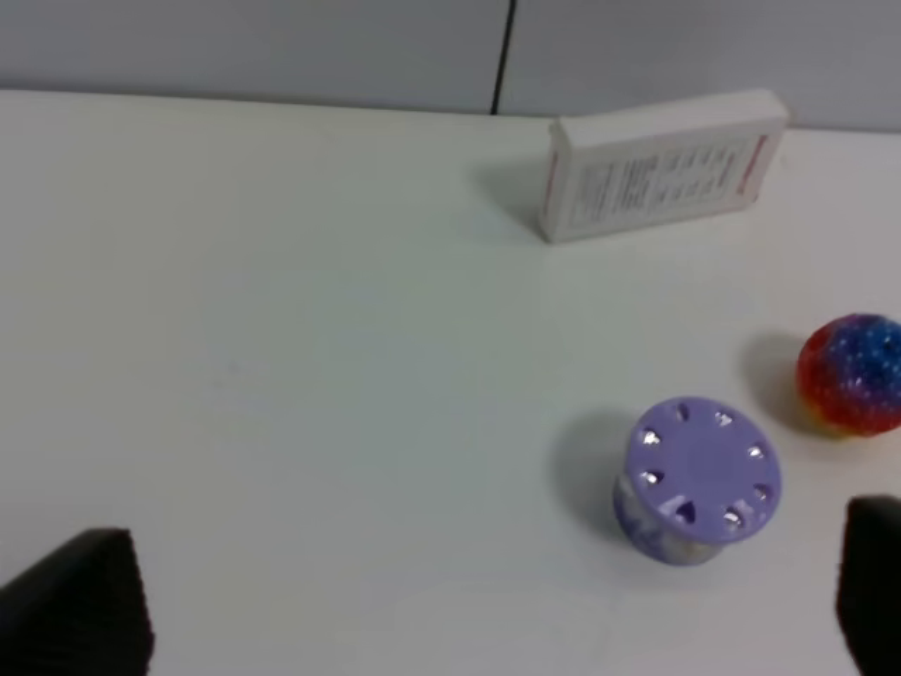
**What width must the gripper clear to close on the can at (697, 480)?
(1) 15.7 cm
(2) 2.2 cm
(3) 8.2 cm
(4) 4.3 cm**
(3) 8.2 cm

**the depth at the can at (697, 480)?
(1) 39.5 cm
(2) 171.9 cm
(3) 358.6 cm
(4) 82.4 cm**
(1) 39.5 cm

